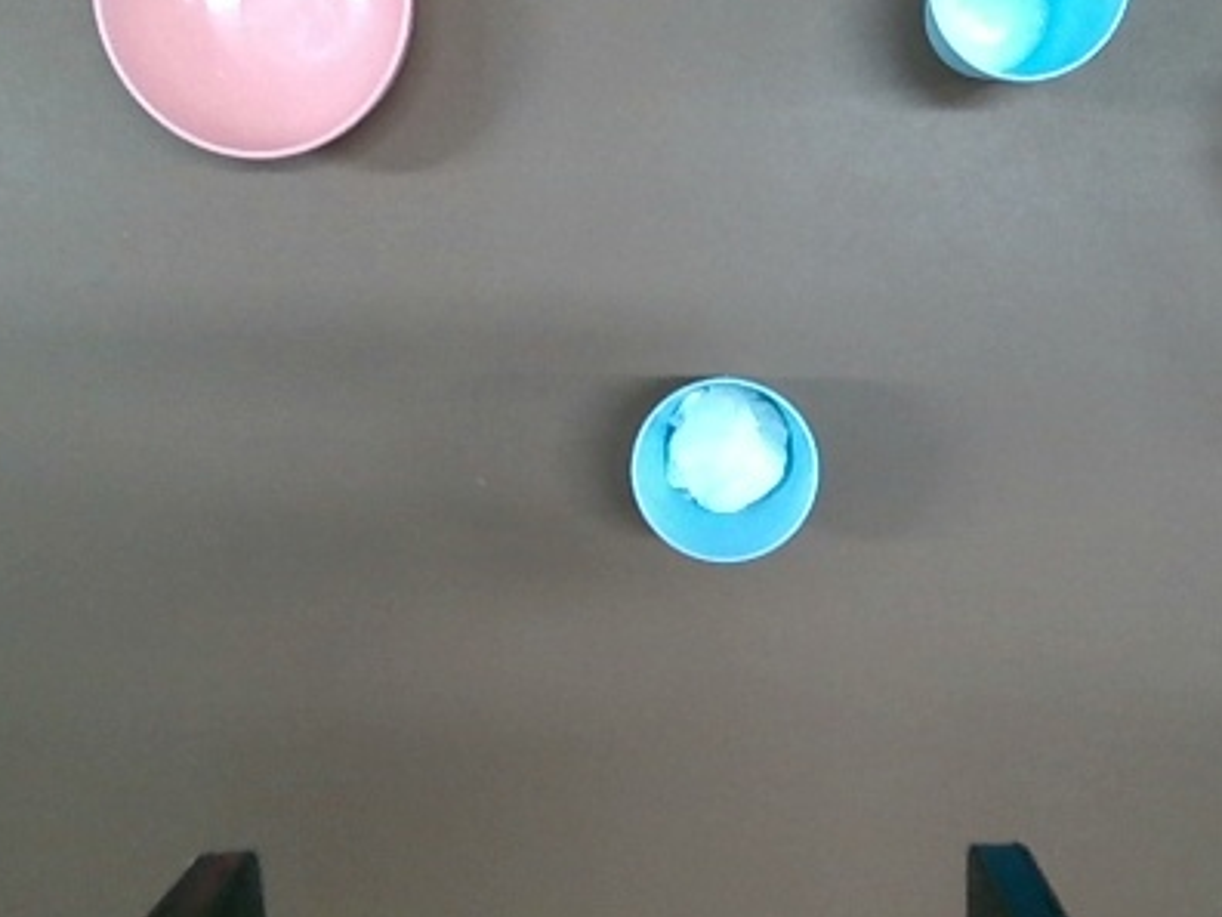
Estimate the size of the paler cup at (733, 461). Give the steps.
True span ≈ 8.6 cm
Edges: (659, 536), (792, 403)
Span in the image = √((792 - 659)² + (536 - 403)²) = 188 px
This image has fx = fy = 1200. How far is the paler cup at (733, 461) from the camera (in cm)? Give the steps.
Depth = focal length × true span / span in the image = 1200 × 8.6 / 188 = 54.9 cm
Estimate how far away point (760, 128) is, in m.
0.541
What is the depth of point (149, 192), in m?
0.558
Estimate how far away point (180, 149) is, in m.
0.554
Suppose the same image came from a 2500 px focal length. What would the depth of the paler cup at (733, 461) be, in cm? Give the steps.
Depth = focal length × true span / span in the image = 2500 × 8.6 / 188 = 114.4 cm
